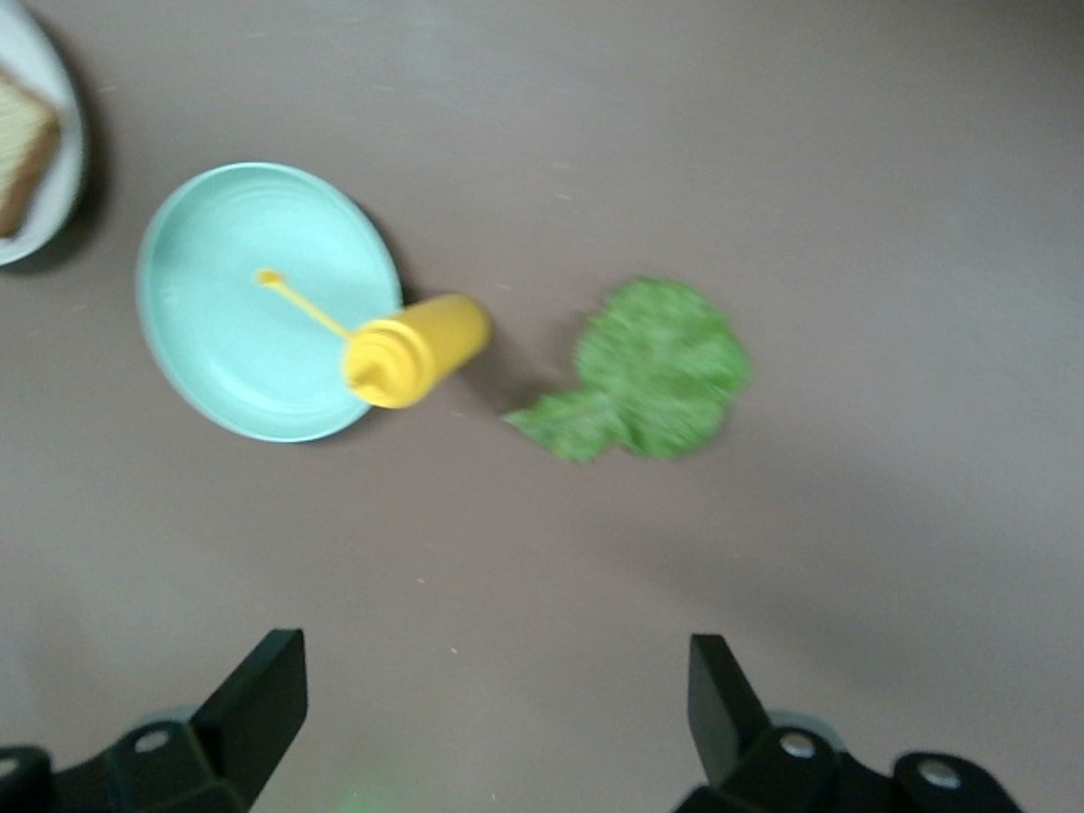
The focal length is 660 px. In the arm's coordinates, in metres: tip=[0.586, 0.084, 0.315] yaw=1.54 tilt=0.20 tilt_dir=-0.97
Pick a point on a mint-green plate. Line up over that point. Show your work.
Mint-green plate: pixel (239, 351)
Going straight down, the gripper lands at: (598, 393)
Error right in the picture: about -0.274 m
Error up in the picture: about 0.025 m
Picture right, in the arm's axes = (cos(yaw), sin(yaw)) = (cos(1.54), sin(1.54)) = (0.031, 1.000)
Picture up, in the arm's axes = (-sin(yaw), cos(yaw)) = (-1.000, 0.031)
Move = error right * picture right + error up * picture up = -0.274 * (0.031, 1.000) + 0.025 * (-1.000, 0.031) = (-0.033, -0.273) m
New position = tip + move = (0.586, 0.084) + (-0.033, -0.273) = (0.553, -0.189) m
Length of the move = sqrt((-0.033)^2 + (-0.273)^2) = 0.275 m
Lined up to begin with (within 0.02 m)? 0.275 >= 0.02, so no
